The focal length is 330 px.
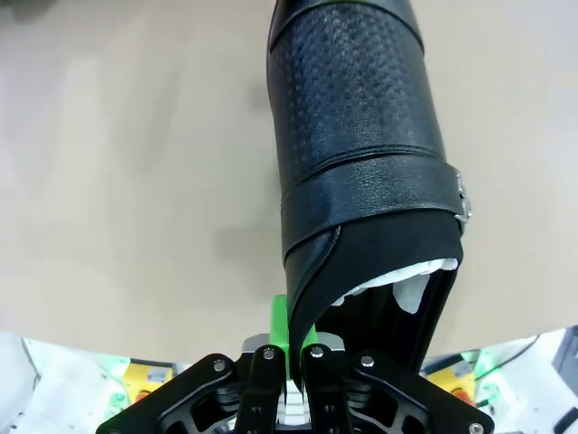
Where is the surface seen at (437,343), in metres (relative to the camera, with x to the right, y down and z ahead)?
(0.155, 0.124, 0.301)

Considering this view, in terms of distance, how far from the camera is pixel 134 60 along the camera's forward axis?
212mm

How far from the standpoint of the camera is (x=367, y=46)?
121mm

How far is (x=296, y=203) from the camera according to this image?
12.9 centimetres

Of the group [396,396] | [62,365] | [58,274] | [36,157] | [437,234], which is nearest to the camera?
[396,396]

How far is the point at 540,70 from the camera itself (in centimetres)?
21.9

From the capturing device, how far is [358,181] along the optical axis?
117 mm

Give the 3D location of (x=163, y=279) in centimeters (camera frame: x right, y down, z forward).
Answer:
(-10.8, 4.9, 26.7)

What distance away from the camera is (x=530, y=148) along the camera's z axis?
0.242 meters

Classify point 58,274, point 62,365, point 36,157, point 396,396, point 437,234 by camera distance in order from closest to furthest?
point 396,396 < point 437,234 < point 36,157 < point 58,274 < point 62,365

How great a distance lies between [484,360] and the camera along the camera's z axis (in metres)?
0.477

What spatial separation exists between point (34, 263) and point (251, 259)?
0.743 ft

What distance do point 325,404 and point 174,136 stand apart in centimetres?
21.2

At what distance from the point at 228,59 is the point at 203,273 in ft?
0.561

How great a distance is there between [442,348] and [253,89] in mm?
308

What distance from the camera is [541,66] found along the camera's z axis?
0.714ft

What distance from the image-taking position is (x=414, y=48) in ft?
0.424

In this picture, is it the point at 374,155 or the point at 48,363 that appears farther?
the point at 48,363

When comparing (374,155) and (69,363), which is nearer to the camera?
(374,155)

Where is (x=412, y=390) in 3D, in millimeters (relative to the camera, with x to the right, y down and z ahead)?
(38, 51, 87)

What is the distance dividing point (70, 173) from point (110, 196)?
0.148 feet

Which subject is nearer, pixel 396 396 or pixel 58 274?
pixel 396 396

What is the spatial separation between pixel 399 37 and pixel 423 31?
0.124 metres
